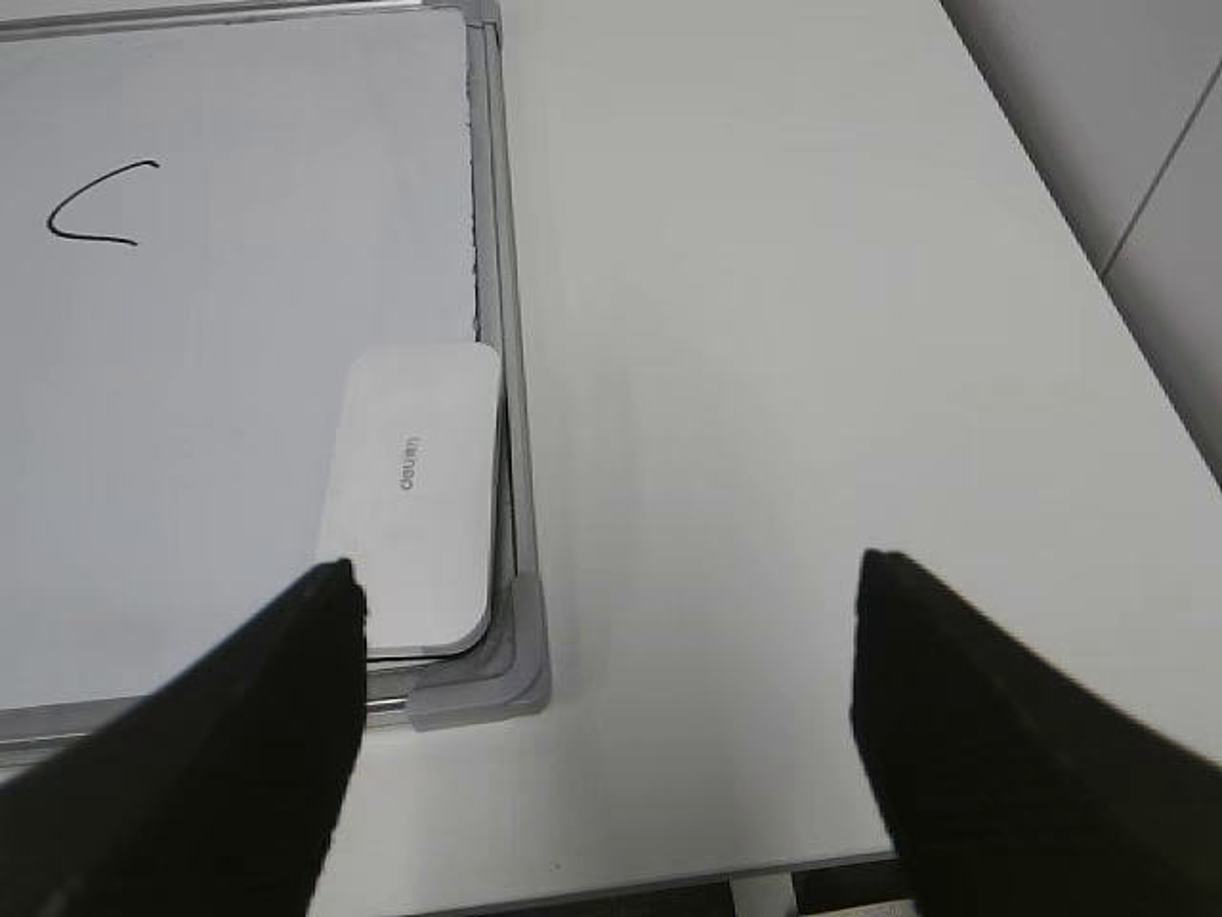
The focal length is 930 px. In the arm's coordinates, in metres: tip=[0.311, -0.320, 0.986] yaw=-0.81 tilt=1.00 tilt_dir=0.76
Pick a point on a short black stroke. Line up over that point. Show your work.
Short black stroke: pixel (79, 237)
Going straight down, the gripper lands at: (600, 861)
Gap right in the picture ~ -0.250 m
Gap up in the picture ~ 0.288 m
Picture right, in the arm's axes = (cos(yaw), sin(yaw)) = (cos(-0.81), sin(-0.81)) = (0.689, -0.724)
Picture up, in the arm's axes = (-sin(yaw), cos(yaw)) = (0.724, 0.689)
Move = gap right * picture right + gap up * picture up = -0.250 * (0.689, -0.724) + 0.288 * (0.724, 0.689) = (0.036, 0.379) m
Goal = tip + move = (0.311, -0.320) + (0.036, 0.379) = (0.347, 0.059) m
Length of the move = sqrt(0.036**2 + 0.379**2) = 0.381 m
Already lined up (within 0.02 m)? 0.381 >= 0.02, so no
